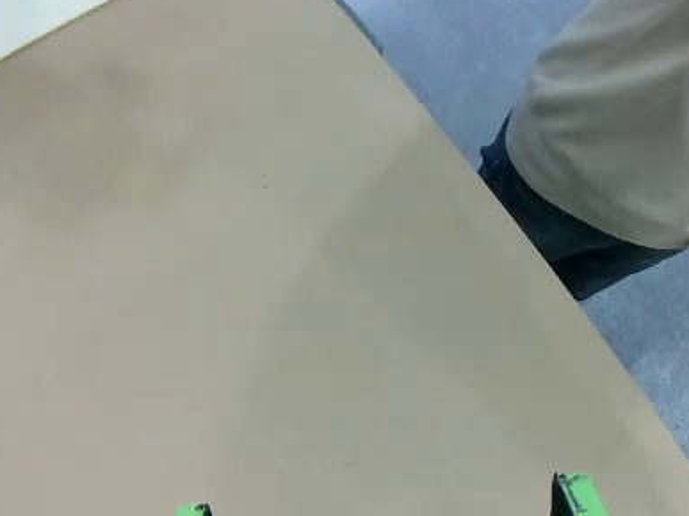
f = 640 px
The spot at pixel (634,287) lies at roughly 157 cm from the camera.
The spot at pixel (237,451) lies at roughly 50 cm from the camera.
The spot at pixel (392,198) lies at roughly 60 cm from the camera.
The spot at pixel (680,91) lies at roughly 49 cm from the camera.
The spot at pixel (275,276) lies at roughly 56 cm from the camera.
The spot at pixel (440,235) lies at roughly 59 cm from the camera.
